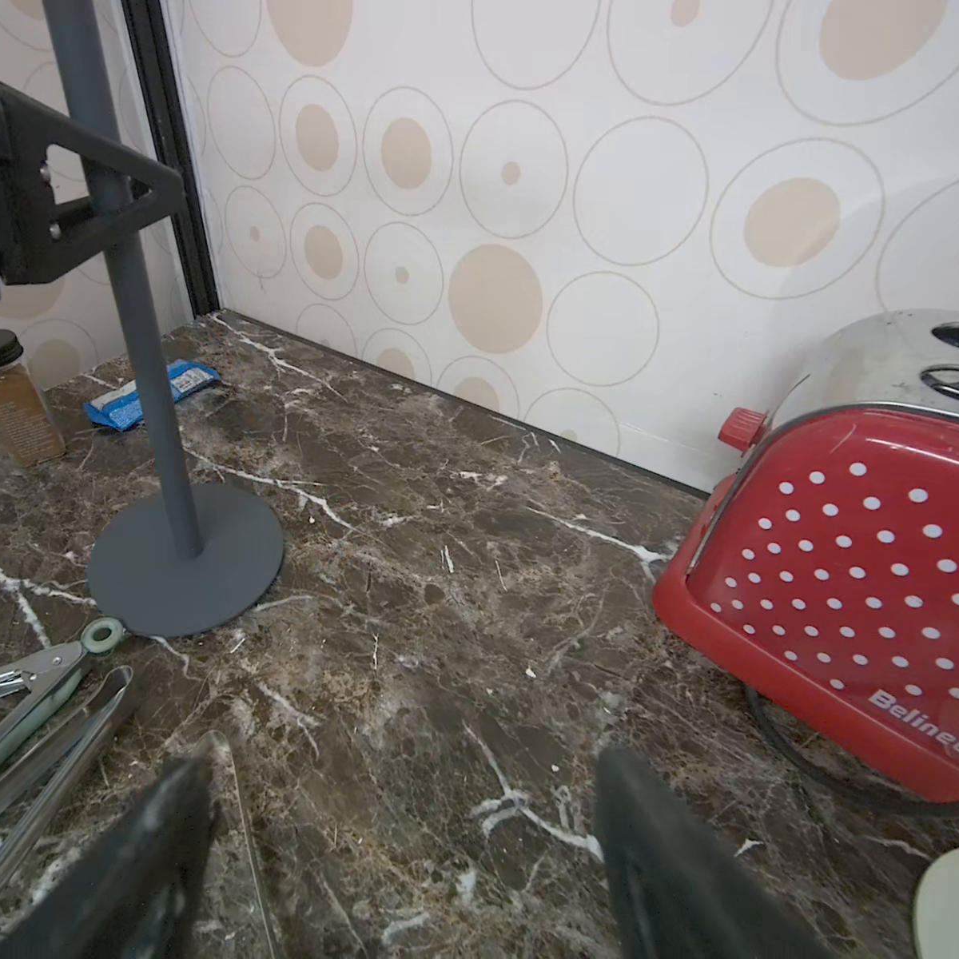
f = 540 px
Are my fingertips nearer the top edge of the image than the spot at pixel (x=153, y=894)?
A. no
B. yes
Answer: B
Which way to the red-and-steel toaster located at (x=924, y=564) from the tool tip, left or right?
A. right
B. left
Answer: A
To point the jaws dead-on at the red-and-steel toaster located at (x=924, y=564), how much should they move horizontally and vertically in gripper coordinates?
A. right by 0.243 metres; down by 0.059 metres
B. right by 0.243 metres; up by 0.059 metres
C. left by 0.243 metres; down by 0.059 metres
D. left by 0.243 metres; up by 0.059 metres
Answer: A
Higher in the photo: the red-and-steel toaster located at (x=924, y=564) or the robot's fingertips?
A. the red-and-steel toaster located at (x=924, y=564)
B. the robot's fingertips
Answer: A
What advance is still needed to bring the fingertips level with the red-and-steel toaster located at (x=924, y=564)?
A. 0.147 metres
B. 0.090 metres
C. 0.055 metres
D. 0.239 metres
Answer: A
